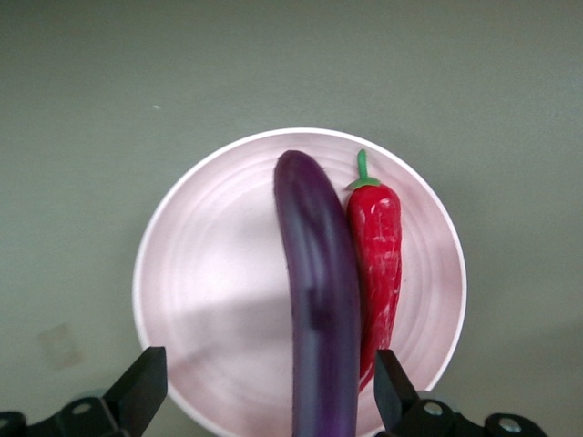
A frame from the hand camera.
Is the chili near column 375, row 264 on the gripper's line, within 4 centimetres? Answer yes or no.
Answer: No
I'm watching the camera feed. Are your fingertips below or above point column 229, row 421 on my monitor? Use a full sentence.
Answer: The fingertips appear above point column 229, row 421 in the image.
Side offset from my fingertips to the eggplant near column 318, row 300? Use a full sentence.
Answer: The left/right displacement of the eggplant near column 318, row 300 relative to the tool tip is 2 centimetres right.
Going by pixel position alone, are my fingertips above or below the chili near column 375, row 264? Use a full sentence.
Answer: The fingertips appear below the chili near column 375, row 264 in the picture.
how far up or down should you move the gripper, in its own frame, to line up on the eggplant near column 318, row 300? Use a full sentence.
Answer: The up/down move of the end effector in its own frame that lines it up with the eggplant near column 318, row 300 is 2 centimetres up.
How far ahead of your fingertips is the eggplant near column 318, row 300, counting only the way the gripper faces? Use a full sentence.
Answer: Moving straight along its axis, the tool tip reaches the level of the eggplant near column 318, row 300 after 2 centimetres.
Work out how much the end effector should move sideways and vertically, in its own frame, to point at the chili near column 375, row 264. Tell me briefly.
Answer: Shift 6 centimetres right and 4 centimetres up.
